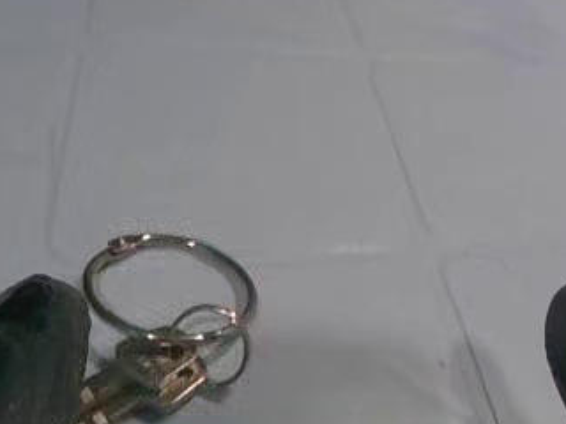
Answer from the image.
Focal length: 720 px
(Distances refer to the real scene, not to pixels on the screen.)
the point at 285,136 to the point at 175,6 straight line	3 inches
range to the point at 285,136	9 inches
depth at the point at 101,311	6 inches
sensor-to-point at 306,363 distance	7 inches
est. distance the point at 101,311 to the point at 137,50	5 inches
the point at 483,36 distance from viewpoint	13 inches
